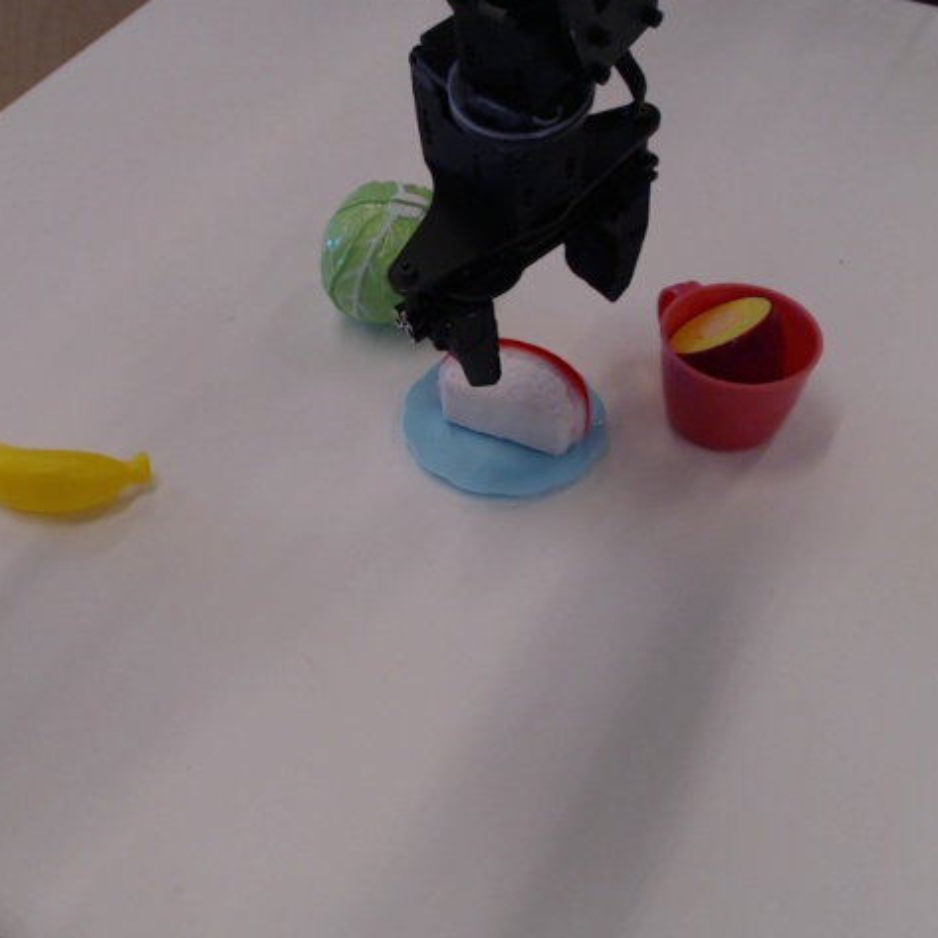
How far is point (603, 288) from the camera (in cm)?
42.1
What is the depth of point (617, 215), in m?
0.381
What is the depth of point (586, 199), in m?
0.384
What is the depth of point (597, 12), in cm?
29.0
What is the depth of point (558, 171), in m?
0.346
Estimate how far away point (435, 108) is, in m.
0.347
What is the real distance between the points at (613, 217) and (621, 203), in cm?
0.5
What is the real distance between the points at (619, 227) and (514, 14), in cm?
10.8
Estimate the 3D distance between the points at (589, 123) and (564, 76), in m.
0.066
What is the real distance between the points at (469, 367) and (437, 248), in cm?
4.7
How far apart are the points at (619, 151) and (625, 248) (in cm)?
3.8
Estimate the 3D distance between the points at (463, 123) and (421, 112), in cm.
3.7
